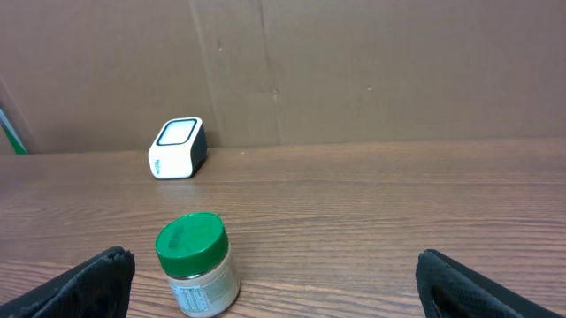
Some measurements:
**the green lid how wide
In centimetres, please.**
6.1

**Give me the depth of the green lid. In centimetres, please.**
26.4

